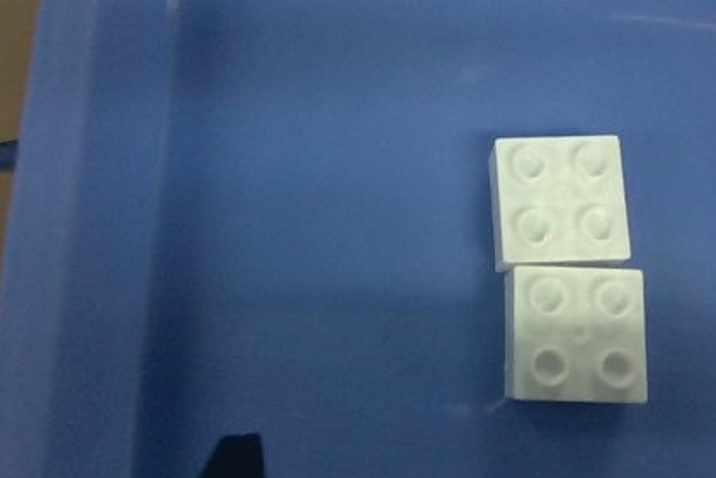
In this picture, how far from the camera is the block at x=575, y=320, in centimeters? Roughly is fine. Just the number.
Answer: 22
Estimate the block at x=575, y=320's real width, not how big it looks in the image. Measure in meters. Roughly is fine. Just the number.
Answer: 0.04
